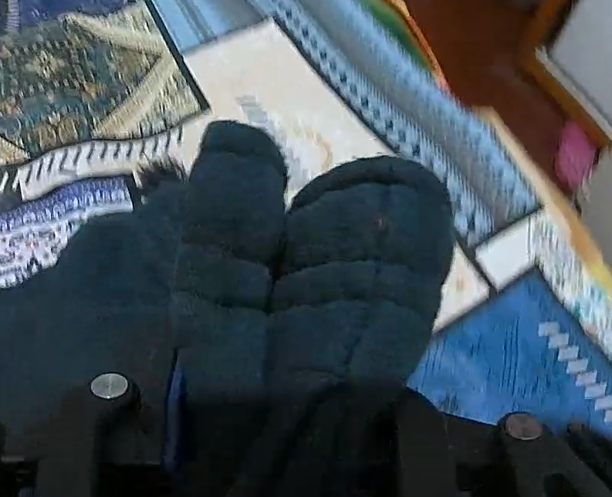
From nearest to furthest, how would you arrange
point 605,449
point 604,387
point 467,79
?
point 605,449
point 604,387
point 467,79

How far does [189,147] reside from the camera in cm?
33.4

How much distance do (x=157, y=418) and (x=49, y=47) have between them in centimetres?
38.2

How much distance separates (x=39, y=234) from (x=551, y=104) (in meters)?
1.40

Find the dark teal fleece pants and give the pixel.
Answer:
[309,239]

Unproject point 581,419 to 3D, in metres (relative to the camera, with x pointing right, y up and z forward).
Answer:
(0.160, -0.103, 0.229)

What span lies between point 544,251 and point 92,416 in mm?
298

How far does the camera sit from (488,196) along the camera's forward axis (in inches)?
11.97

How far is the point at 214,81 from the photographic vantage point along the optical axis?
0.36 m

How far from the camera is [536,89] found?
127.1cm

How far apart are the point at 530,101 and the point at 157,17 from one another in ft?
3.86

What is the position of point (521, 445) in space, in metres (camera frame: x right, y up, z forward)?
(0.038, -0.036, 0.073)

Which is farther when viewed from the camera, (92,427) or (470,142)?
(470,142)

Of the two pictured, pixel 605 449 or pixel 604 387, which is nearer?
pixel 605 449

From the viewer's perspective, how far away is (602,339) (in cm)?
26.1

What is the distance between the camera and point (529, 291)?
0.910ft

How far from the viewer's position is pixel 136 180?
31.6 cm

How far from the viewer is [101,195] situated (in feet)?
0.98
